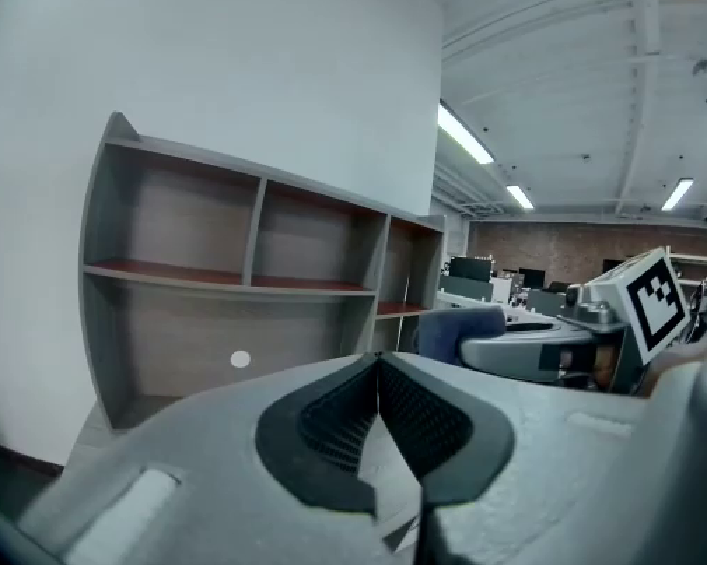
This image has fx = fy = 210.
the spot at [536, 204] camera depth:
3.47 m
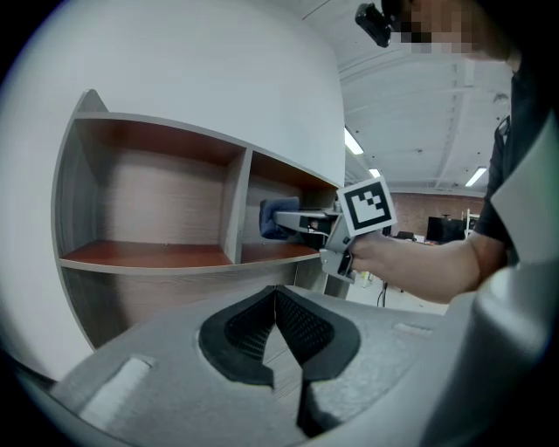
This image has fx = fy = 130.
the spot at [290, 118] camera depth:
0.43 m
